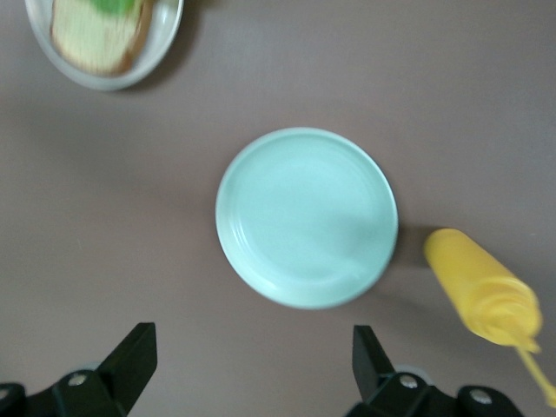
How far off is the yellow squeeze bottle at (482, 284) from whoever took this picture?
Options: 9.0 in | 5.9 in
9.0 in

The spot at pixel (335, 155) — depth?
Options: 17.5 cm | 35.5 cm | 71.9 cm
35.5 cm

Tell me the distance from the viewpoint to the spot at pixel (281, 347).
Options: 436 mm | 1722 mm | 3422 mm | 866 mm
436 mm

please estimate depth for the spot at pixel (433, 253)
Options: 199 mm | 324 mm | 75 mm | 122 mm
324 mm

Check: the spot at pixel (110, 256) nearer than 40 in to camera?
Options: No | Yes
Yes

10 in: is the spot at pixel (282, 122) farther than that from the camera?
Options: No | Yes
Yes

